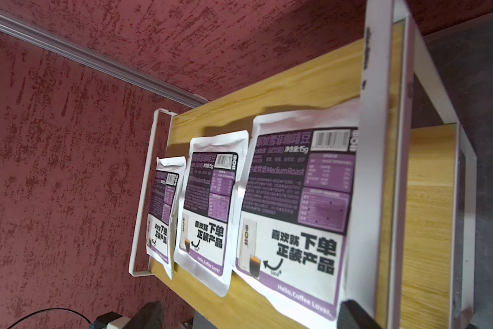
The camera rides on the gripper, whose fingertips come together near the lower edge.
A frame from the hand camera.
Q: How much distance separates the camera from the bag @ (x=208, y=225)?
A: about 21.5 centimeters
Q: How much left-right adjustment before the fingers are lined up with the bag @ (x=208, y=225)?
A: 3.5 centimeters left
